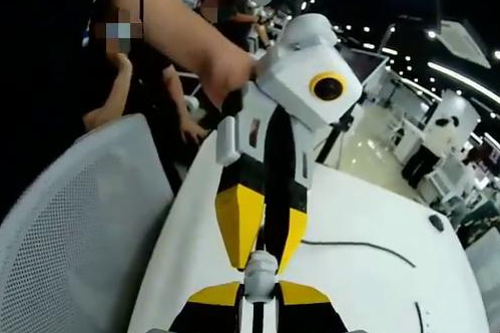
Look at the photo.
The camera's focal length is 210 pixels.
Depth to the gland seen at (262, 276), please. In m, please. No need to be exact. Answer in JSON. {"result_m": 0.11}
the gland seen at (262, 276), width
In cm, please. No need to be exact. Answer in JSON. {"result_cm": 2}
